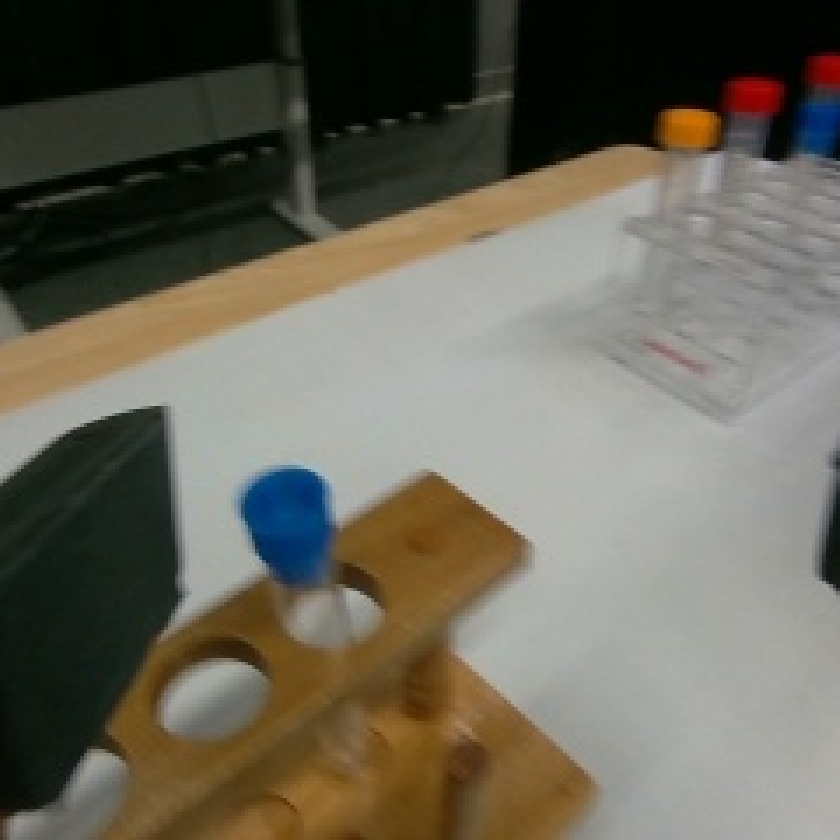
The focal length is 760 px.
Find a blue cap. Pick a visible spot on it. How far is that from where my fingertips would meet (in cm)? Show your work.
Where the fingertips would meet: pixel (495, 471), depth ≈ 11.4 cm
Blue cap: pixel (285, 502), depth ≈ 13.9 cm
Forward = object depth − fingertip depth = 13.9 − 11.4 = 2.5 cm
Right of the fingertips ≈ -3.6 cm
Down from the fingertips ≈ 0.7 cm
Total distance = √(forward² + right² + down²) = √(2.5² + (-3.6)² + 0.7²) = 4.4 cm
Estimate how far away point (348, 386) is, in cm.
37.1
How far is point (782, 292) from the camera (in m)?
0.315
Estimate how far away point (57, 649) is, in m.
0.066
